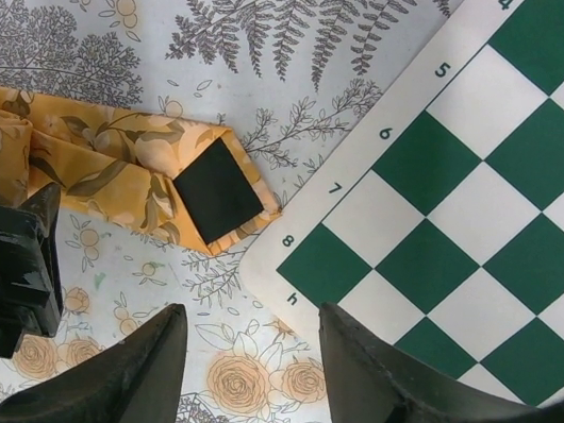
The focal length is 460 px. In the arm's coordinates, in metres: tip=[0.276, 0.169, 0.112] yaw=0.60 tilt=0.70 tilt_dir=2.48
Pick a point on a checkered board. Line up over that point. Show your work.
Checkered board: pixel (493, 220)
Where the gripper would land: (304, 251)
Offset right in the image ≈ 0.093 m
Offset up in the image ≈ 0.020 m
Image right, in the arm's axes = (cos(yaw), sin(yaw)) = (cos(0.60), sin(0.60)) = (0.825, 0.565)
Image up, in the arm's axes = (-sin(yaw), cos(yaw)) = (-0.565, 0.825)
Move = offset right × image right + offset up × image up = 0.093 × (0.825, 0.565) + 0.020 × (-0.565, 0.825) = (0.065, 0.069) m
New position = tip + move = (0.276, 0.169) + (0.065, 0.069) = (0.341, 0.238) m
Length of the move = √(0.065² + 0.069²) = 0.095 m
Lined up before moving (within 0.02 m)? 0.095 ≥ 0.02, so no
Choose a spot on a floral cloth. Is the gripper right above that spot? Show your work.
Floral cloth: pixel (19, 140)
Where the gripper would land: (304, 251)
Offset right in the image ≈ -0.143 m
Offset up in the image ≈ 0.060 m
Image right, in the arm's axes = (cos(yaw), sin(yaw)) = (cos(0.60), sin(0.60)) = (0.825, 0.565)
Image up, in the arm's axes = (-sin(yaw), cos(yaw)) = (-0.565, 0.825)
Move = offset right × image right + offset up × image up = -0.143 × (0.825, 0.565) + 0.060 × (-0.565, 0.825) = (-0.152, -0.031) m
New position = tip + move = (0.276, 0.169) + (-0.152, -0.031) = (0.124, 0.138) m
Length of the move = √((-0.152)² + (-0.031)²) = 0.155 m
Lined up (within 0.02 m)? 0.155 ≥ 0.02, so no
